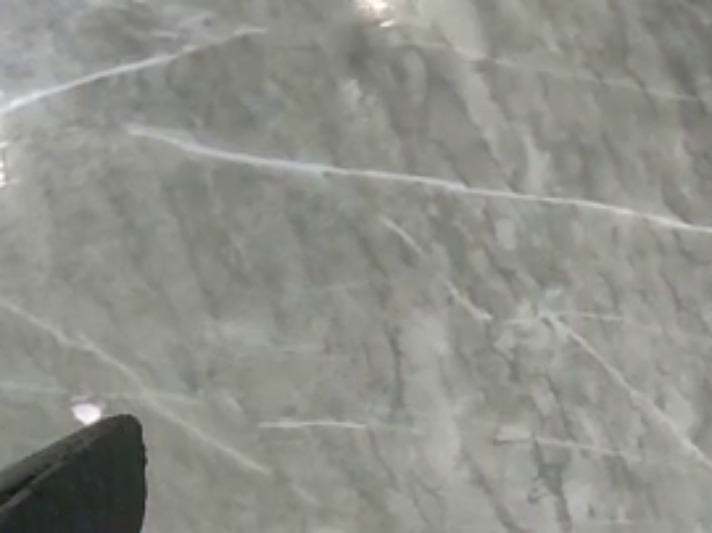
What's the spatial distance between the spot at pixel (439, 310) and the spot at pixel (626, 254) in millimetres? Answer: 62 mm
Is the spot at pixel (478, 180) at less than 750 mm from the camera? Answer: Yes
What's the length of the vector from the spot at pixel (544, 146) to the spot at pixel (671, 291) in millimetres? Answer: 61 mm
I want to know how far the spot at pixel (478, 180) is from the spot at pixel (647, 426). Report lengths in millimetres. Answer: 94 mm
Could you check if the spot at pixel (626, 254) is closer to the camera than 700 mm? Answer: Yes
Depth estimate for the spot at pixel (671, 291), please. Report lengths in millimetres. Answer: 322 mm
